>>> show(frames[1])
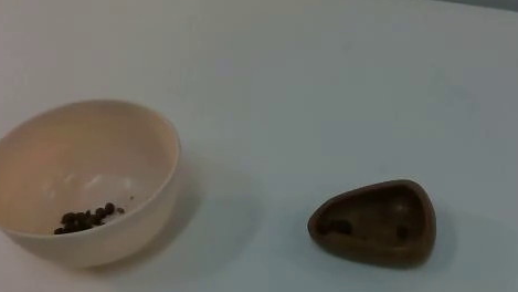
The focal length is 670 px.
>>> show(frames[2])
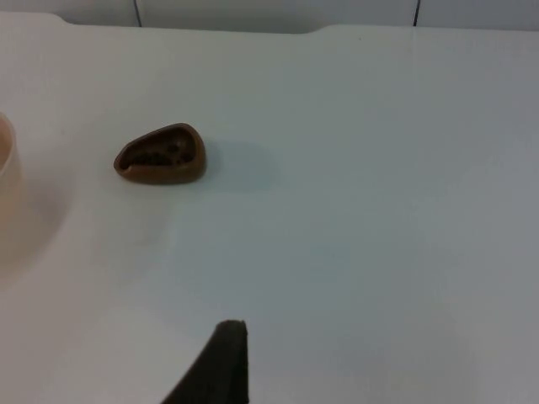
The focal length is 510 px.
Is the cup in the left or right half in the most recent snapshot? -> left
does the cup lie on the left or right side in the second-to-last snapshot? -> right
